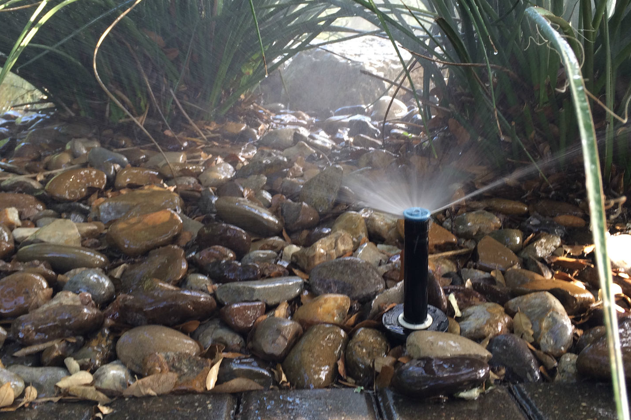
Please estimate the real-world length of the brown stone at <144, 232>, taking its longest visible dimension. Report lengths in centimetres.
8.7cm
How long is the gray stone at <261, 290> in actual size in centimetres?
8.5cm
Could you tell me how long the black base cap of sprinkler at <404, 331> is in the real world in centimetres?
5.6cm
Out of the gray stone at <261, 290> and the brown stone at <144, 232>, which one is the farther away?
The brown stone
